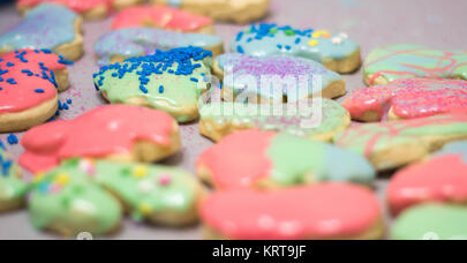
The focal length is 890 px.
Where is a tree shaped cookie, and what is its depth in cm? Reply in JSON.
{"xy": [279, 162], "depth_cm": 40.3}
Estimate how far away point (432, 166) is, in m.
0.403
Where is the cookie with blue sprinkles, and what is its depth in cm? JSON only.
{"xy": [300, 45], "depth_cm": 53.0}
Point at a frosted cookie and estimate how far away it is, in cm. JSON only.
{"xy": [293, 213], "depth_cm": 37.3}
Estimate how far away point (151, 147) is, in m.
0.426
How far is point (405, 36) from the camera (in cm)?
59.9
